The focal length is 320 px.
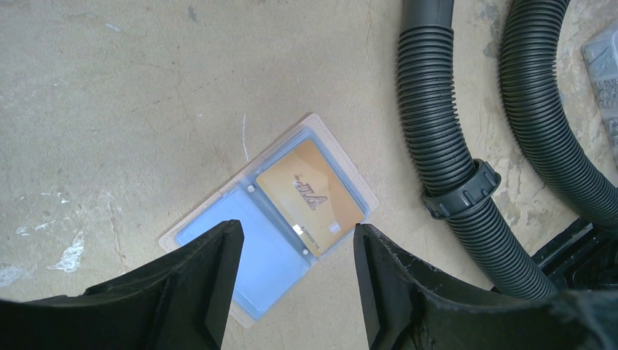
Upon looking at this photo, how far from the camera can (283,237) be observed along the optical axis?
265 mm

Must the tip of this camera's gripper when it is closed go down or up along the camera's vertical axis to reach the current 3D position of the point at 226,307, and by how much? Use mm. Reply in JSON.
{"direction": "down", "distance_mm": 28}

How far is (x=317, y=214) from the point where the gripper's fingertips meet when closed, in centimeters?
11.6

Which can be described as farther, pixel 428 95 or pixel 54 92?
pixel 428 95

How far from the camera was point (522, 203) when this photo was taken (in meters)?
0.372

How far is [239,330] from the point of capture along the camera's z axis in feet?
0.865

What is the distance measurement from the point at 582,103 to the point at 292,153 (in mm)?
394

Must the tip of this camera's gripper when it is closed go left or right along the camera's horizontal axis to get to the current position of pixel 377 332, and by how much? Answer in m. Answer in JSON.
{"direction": "right", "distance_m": 0.028}

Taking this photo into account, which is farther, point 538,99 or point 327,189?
point 538,99

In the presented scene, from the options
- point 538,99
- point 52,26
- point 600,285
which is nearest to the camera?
point 52,26

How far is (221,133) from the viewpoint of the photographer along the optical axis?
245 millimetres

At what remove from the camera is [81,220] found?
217 millimetres

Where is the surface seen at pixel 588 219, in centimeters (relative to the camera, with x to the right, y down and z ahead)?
(34.9, 5.5, 39.3)

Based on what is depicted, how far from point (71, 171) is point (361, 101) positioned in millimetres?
230

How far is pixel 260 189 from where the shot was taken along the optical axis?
0.255 meters

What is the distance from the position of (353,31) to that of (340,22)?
0.53 inches

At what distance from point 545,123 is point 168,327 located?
378 millimetres

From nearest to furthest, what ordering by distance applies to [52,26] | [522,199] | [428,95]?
[52,26]
[428,95]
[522,199]

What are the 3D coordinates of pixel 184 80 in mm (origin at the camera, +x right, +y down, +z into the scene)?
(-96, -71, 233)

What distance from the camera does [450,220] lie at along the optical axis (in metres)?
0.294

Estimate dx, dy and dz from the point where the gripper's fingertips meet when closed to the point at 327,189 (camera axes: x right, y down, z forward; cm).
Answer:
(1.9, -1.4, 11.5)

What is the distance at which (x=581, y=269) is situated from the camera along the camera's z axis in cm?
40.3

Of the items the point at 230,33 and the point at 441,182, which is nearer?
the point at 230,33

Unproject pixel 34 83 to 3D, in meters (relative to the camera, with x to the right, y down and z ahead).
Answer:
(-0.181, -0.060, 0.202)

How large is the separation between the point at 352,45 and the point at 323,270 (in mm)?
204

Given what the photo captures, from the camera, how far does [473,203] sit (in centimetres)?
27.0

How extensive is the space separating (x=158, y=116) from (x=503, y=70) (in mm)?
336
